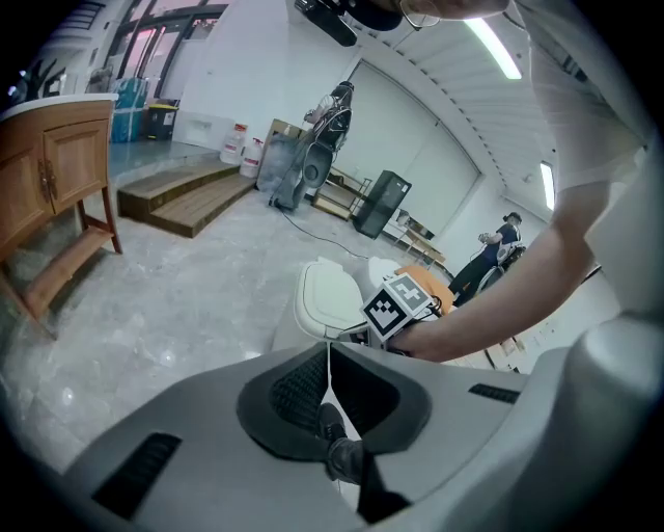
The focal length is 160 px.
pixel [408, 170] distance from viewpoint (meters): 2.56
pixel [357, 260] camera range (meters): 1.68
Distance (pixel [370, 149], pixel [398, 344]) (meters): 3.07
